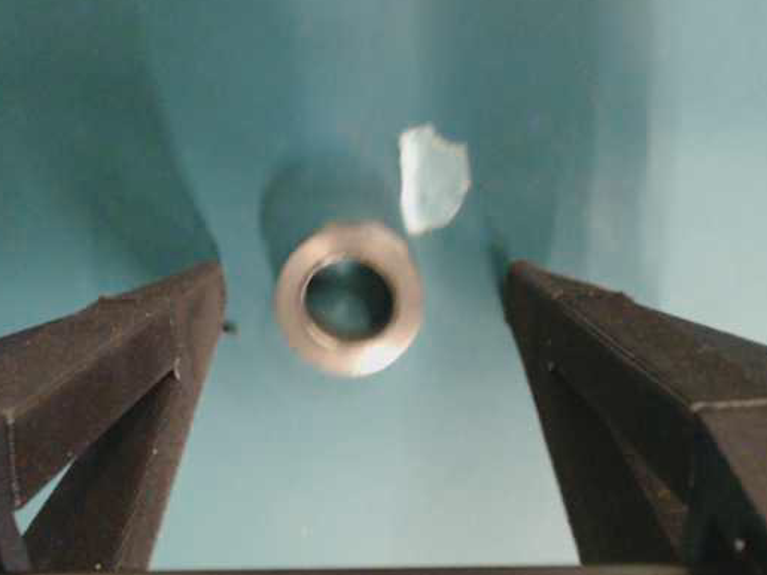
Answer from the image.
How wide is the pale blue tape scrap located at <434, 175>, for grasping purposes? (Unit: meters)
0.012 meters
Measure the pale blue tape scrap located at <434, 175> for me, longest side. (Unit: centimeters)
1.7 centimeters
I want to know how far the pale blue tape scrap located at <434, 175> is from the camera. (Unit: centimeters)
15.5 centimeters
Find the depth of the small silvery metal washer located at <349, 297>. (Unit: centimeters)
15.9 centimeters
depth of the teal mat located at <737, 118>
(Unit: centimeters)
15.3 centimeters
